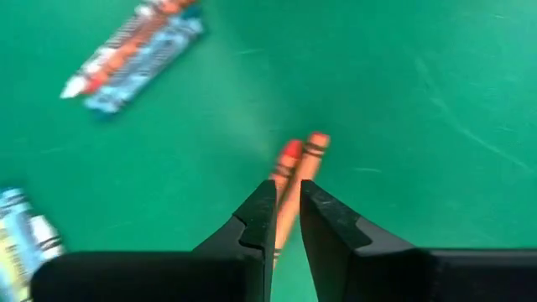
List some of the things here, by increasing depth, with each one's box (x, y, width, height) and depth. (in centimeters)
- orange crayon: [274, 133, 56, 133], 14.7 cm
- orange crayon: [270, 139, 32, 64], 14.8 cm
- blue crayon: [98, 18, 105, 95], 15.8 cm
- orange crayon: [84, 0, 110, 94], 16.2 cm
- blue crayon: [86, 6, 114, 106], 16.8 cm
- blue crayon: [0, 189, 41, 87], 18.2 cm

